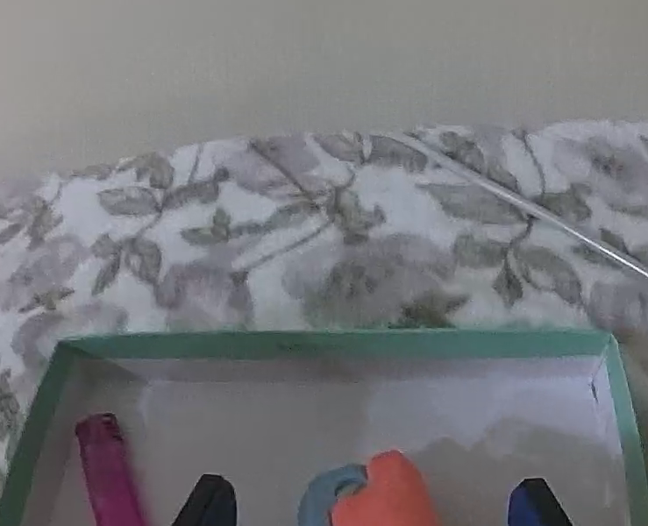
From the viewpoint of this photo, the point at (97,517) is 18.4 centimeters away.
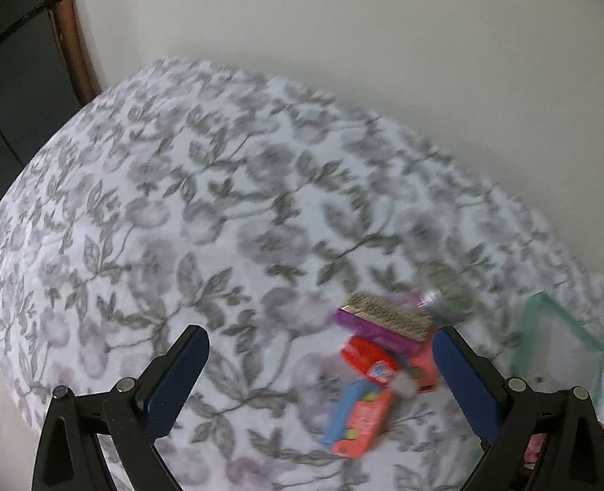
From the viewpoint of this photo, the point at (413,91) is 34.6 centimeters away.
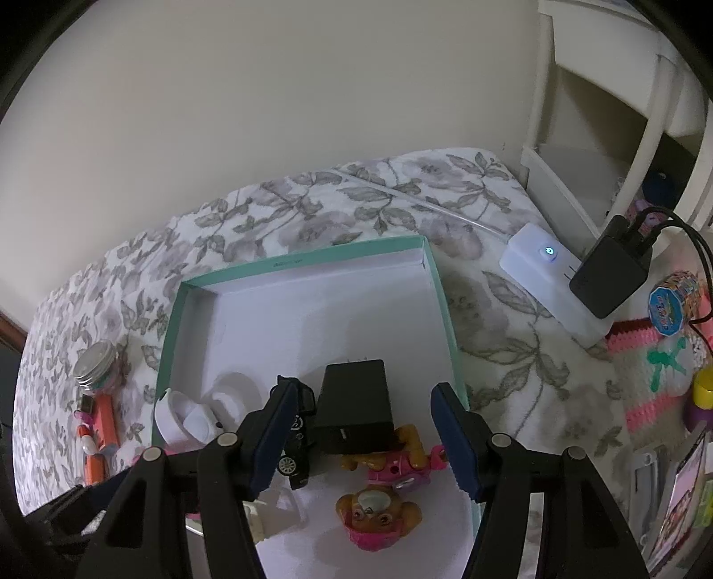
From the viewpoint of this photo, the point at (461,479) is 6.9 centimeters away.
